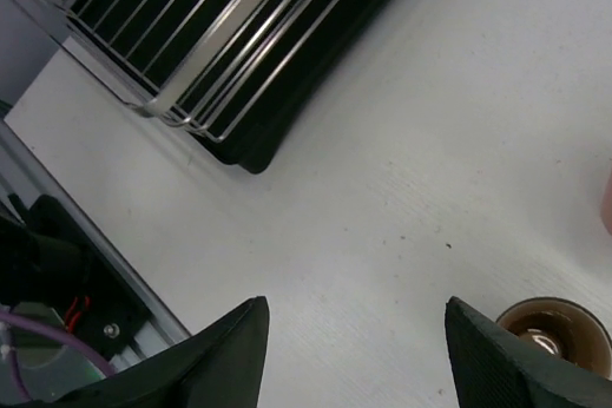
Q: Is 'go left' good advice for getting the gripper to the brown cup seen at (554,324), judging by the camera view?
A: no
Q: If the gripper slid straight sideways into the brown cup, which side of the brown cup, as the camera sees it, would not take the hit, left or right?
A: right
